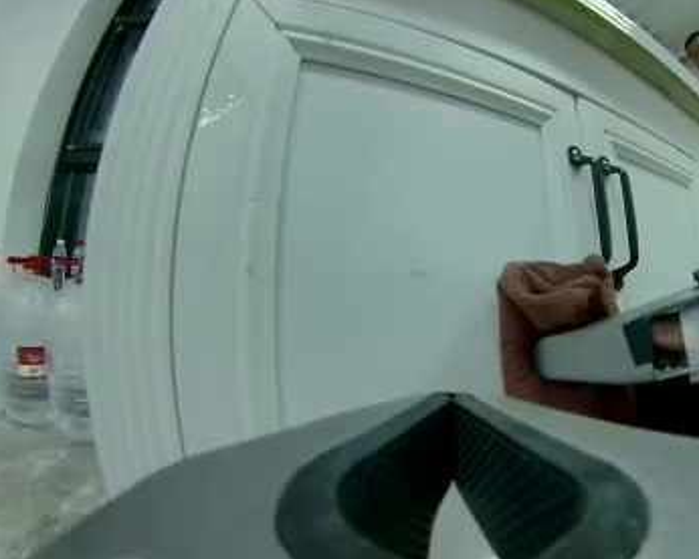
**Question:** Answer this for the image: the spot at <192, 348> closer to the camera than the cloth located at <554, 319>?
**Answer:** No

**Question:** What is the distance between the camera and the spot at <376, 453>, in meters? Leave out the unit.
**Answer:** 0.075

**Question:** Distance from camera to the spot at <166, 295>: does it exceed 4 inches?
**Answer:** Yes

